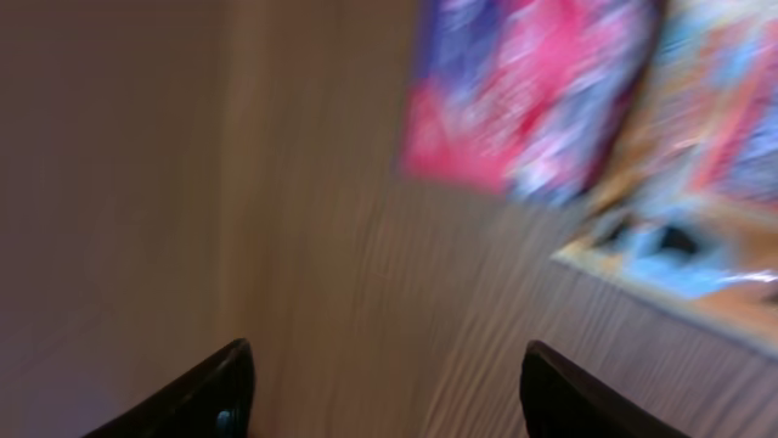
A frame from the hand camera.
1. I'm aiming for the pink pack seen at 522,85: left or right from here?
right
2. Q: Based on the wrist camera image, which vertical direction must the end effector shift to point directly at the pink pack seen at 522,85?
up
3. Operator check: the blue-orange pack seen at 693,219 left or right of TCP?
right
